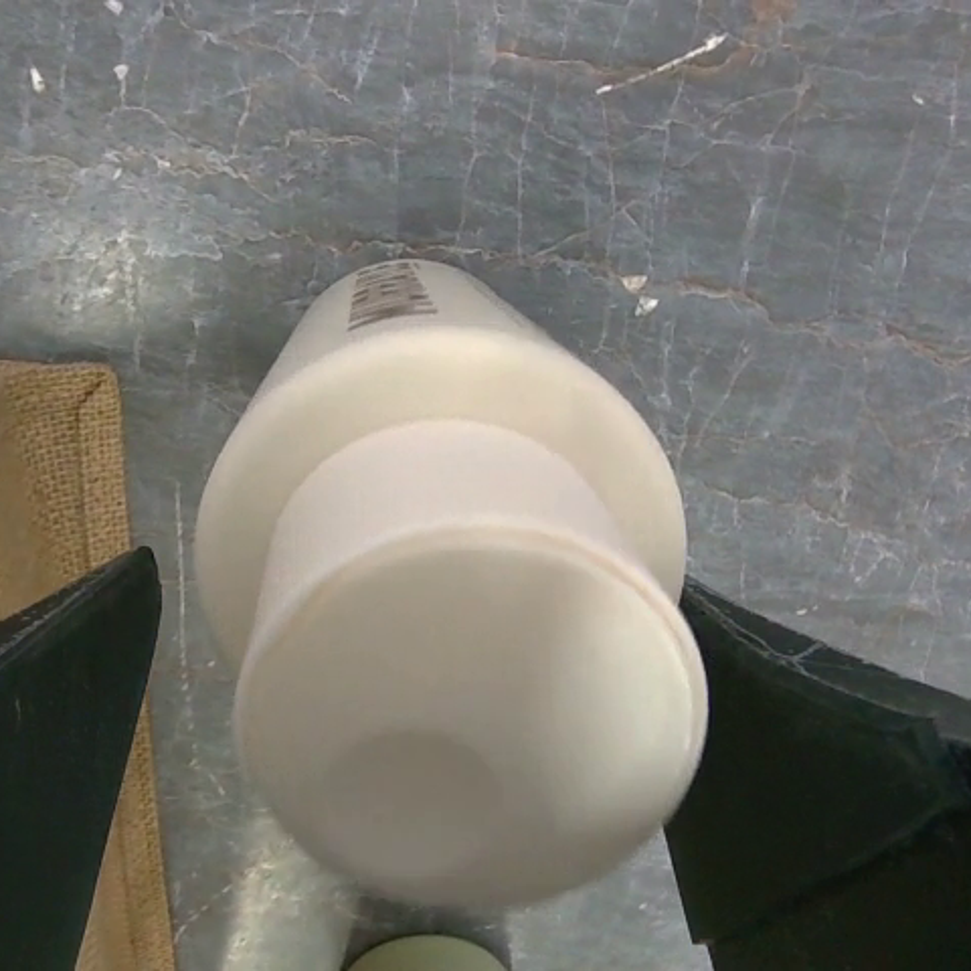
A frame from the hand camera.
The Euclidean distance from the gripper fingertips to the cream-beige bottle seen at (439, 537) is 8 centimetres.
